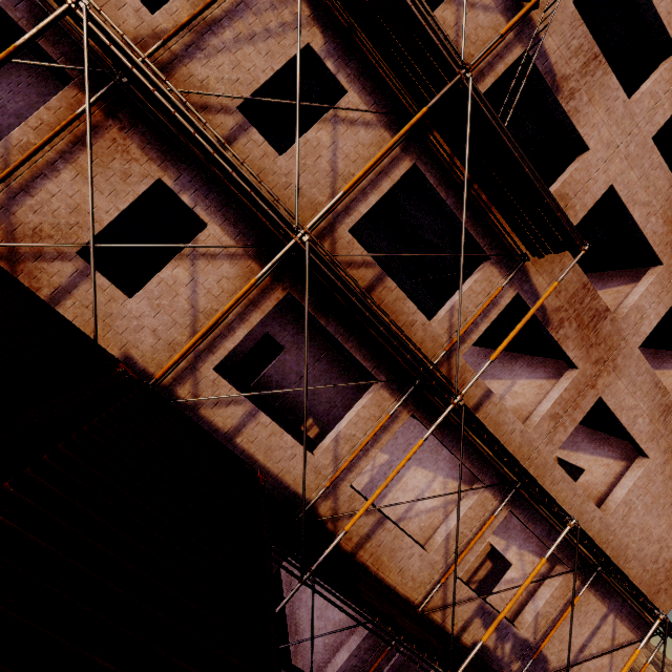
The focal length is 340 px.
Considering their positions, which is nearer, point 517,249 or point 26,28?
point 26,28

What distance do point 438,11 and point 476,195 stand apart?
396 centimetres

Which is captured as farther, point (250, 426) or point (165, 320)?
point (250, 426)

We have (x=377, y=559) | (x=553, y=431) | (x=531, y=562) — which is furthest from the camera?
(x=531, y=562)

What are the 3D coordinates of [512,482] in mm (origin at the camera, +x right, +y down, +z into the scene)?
(4484, 3712, 8516)

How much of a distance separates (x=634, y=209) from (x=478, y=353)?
6556mm

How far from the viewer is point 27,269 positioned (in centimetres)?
583

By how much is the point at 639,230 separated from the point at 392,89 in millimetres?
7849

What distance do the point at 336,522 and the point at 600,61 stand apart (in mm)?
12949

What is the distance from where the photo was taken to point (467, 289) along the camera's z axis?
7.99 meters

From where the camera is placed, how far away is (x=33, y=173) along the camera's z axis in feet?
18.9

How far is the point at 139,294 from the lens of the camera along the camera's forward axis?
20.6 ft

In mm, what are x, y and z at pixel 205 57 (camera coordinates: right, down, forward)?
(-2433, -5189, 6254)

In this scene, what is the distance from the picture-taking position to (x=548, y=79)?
26.6ft

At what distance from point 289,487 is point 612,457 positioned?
10.9 meters

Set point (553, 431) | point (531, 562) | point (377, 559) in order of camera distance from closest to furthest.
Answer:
point (377, 559)
point (553, 431)
point (531, 562)

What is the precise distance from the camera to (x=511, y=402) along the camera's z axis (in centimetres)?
1045

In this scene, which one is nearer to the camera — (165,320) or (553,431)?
(165,320)

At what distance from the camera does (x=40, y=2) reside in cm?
540

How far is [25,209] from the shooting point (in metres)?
5.76

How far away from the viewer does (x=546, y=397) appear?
30.0 ft

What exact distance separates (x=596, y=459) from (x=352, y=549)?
9252 millimetres

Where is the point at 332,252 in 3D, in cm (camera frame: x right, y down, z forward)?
(-8, -177, 712)
